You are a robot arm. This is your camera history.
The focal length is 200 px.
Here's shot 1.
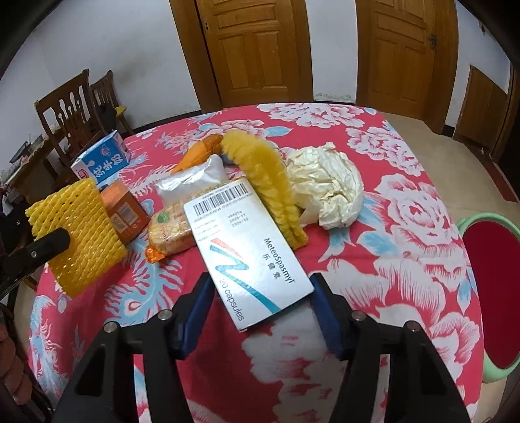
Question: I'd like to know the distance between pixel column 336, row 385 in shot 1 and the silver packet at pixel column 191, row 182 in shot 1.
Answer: 192 mm

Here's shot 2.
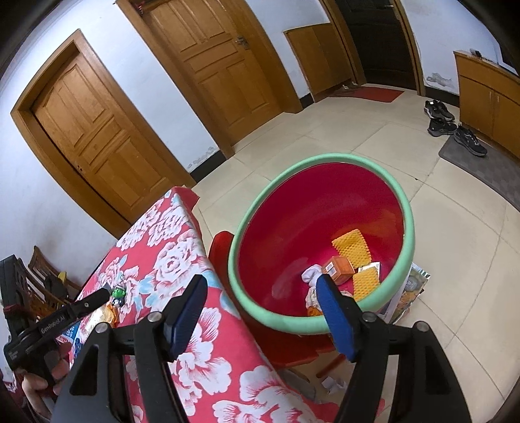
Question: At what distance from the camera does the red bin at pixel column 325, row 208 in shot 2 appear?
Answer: 356 mm

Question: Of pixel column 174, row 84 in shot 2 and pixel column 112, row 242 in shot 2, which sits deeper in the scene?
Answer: pixel column 112, row 242 in shot 2

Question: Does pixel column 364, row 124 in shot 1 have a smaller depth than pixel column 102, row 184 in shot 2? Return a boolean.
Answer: true

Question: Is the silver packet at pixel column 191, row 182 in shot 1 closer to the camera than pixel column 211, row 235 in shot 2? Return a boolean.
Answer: true

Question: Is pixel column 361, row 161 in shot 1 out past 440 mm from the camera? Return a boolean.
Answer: false

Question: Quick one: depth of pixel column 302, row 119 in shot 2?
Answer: 1683 mm

